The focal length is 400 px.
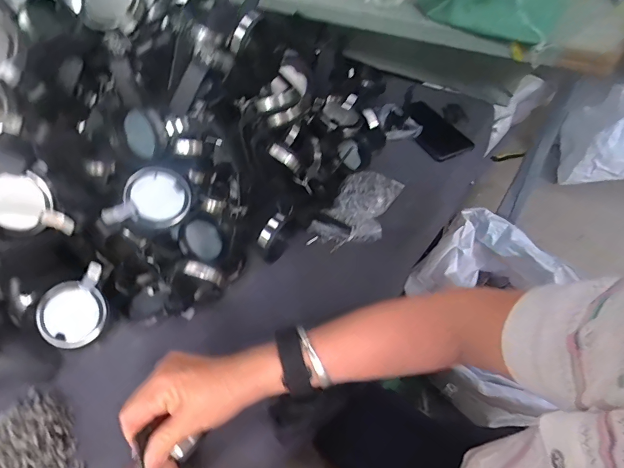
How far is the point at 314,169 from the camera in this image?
56.2 centimetres

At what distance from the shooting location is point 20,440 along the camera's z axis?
38.6 centimetres

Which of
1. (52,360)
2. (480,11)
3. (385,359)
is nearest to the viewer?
(385,359)

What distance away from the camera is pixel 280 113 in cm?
53.9

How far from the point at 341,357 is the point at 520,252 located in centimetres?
53.0

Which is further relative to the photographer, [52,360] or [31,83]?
[52,360]

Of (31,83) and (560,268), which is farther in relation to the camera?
(560,268)

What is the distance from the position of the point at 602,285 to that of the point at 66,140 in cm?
54.8

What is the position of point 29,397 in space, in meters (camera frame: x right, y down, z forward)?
(-0.314, 0.182, 0.444)

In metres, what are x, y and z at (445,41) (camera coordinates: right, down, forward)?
(0.202, -0.291, 0.594)

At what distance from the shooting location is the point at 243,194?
0.548m

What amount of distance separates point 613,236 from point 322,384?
1426 millimetres

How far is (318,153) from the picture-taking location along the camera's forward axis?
577 mm

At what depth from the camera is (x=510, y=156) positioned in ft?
4.503

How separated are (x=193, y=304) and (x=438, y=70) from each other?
0.633 meters

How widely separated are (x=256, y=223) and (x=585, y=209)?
125.1 centimetres

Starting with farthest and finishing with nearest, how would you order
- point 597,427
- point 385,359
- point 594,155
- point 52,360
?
point 594,155 > point 52,360 > point 385,359 > point 597,427

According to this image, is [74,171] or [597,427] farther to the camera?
[74,171]

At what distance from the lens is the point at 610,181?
1199mm

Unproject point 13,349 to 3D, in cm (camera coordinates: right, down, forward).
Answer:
(-34.4, 13.3, 46.1)

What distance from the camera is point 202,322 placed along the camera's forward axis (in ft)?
1.582

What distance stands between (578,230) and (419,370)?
132.8cm

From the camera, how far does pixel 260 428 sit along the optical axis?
15.37 inches
